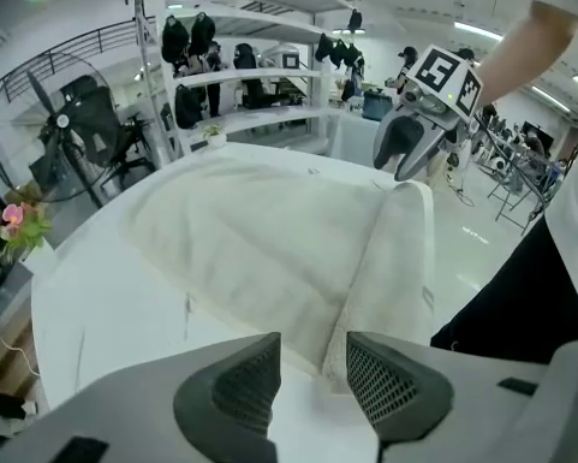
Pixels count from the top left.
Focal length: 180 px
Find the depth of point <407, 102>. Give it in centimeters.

21.2cm

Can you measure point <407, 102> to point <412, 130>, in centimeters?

4.7cm

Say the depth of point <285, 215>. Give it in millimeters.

285mm

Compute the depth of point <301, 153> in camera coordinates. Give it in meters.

0.481m

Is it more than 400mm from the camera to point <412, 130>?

nope

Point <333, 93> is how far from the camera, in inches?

89.8in

